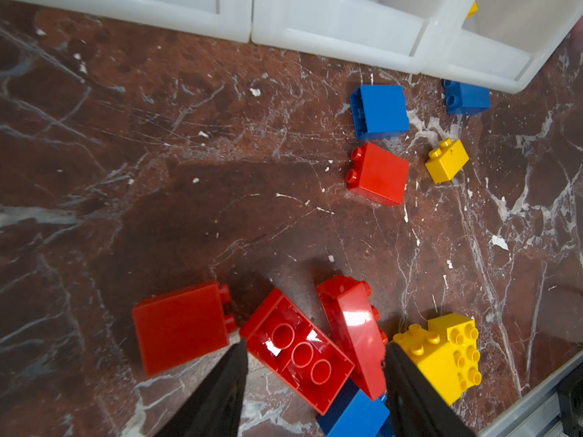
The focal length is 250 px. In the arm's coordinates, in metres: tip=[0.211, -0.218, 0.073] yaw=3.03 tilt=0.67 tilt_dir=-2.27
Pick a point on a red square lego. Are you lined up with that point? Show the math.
Red square lego: at (376, 179)
Spot straight below the gripper: (280, 322)
Gap right in the image ~ 0.069 m
Gap up in the image ~ 0.081 m
Image right, in the arm's axes = (cos(yaw), sin(yaw)) = (cos(3.03), sin(3.03)) = (-0.994, 0.111)
Image up, in the arm's axes = (-sin(yaw), cos(yaw)) = (-0.111, -0.994)
Move = gap right * image right + gap up * image up = 0.069 * (-0.994, 0.111) + 0.081 * (-0.111, -0.994) = (-0.078, -0.073) m
New position = tip + move = (0.211, -0.218) + (-0.078, -0.073) = (0.133, -0.291) m
Length of the move = sqrt((-0.078)**2 + (-0.073)**2) = 0.107 m
Lined up (within 0.02 m)? 0.107 >= 0.02, so no
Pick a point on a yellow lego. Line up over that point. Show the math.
Yellow lego: at (449, 158)
Spot straight below the gripper: (280, 322)
Gap right in the image ~ 0.142 m
Gap up in the image ~ 0.103 m
Image right, in the arm's axes = (cos(yaw), sin(yaw)) = (cos(3.03), sin(3.03)) = (-0.994, 0.111)
Image up, in the arm's axes = (-sin(yaw), cos(yaw)) = (-0.111, -0.994)
Move = gap right * image right + gap up * image up = 0.142 * (-0.994, 0.111) + 0.103 * (-0.111, -0.994) = (-0.153, -0.087) m
New position = tip + move = (0.211, -0.218) + (-0.153, -0.087) = (0.058, -0.305) m
Length of the move = sqrt((-0.153)**2 + (-0.087)**2) = 0.176 m
Lined up already (within 0.02 m)? 0.176 >= 0.02, so no
